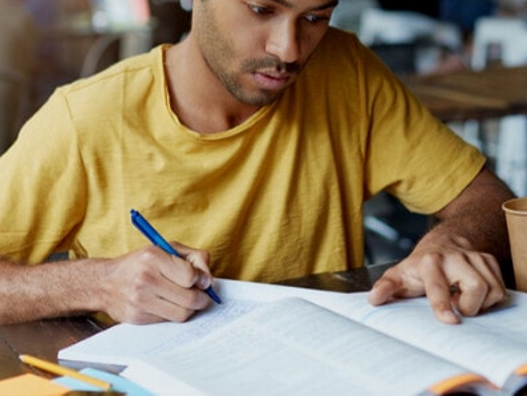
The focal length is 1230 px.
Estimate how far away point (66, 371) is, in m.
1.257
